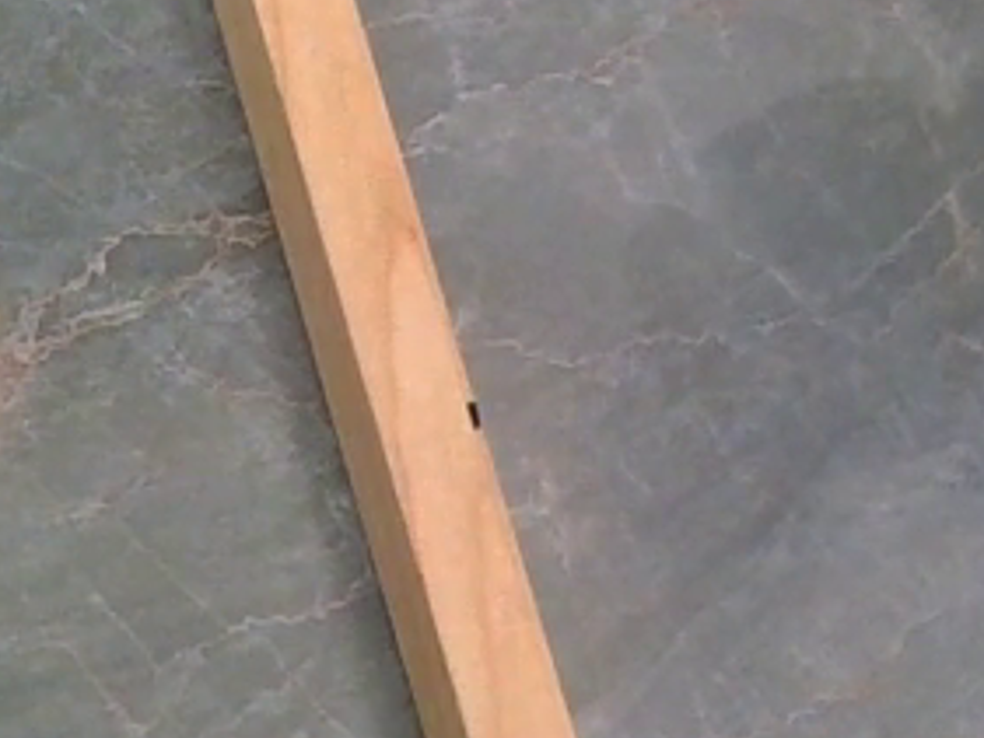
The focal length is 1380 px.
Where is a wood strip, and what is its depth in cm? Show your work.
Location: (428, 491)
Edge pixels: (354, 495), (488, 455)
Span in pixels = √((488 − 354)² + (495 − 455)²) = 140 px
Actual span ≈ 2.0 cm
Depth = focal length × actual span / span in pixels = 1380 × 2.0 / 140 = 19.7 cm
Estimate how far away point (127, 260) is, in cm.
19.6
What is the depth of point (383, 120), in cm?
20.7
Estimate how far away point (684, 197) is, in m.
0.253
